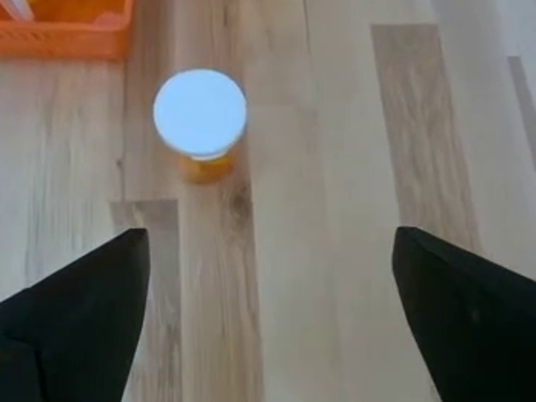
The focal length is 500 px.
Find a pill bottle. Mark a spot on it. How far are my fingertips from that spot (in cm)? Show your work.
Where the fingertips would meet: pixel (277, 250), depth ≈ 11.0 cm
Pill bottle: pixel (200, 104), depth ≈ 24.0 cm
Forward = object depth − fingertip depth = 24.0 − 11.0 = 13.0 cm
Right of the fingertips ≈ -2.6 cm
Down from the fingertips ≈ -4.8 cm
Distance = √(forward² + right² + down²) = √(13.0² + (-2.6)² + (-4.8)²) = 14.1 cm
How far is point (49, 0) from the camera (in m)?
0.324
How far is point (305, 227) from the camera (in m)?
0.291
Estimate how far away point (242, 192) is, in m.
0.296
